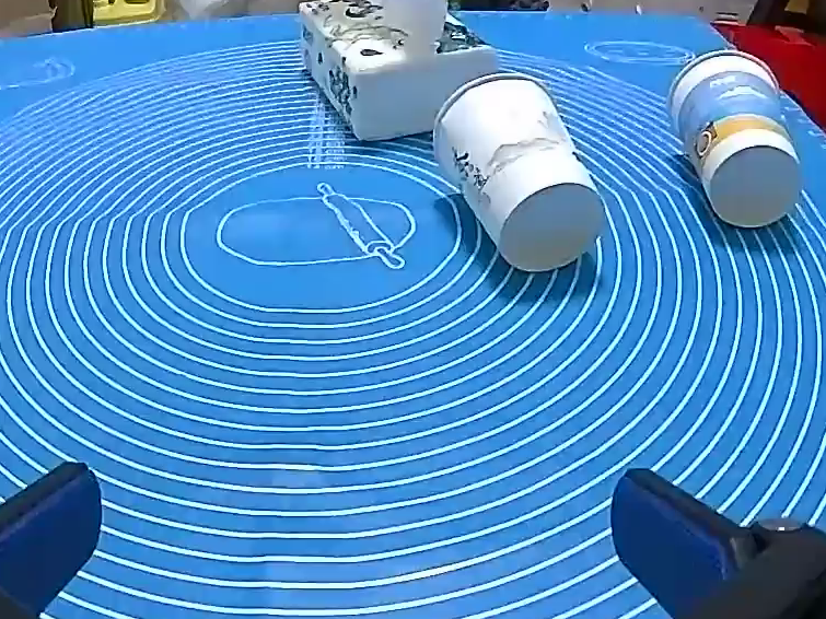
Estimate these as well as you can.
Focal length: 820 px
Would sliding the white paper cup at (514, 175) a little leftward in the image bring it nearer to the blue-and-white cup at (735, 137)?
no
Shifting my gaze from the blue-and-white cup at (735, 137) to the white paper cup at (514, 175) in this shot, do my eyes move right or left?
left
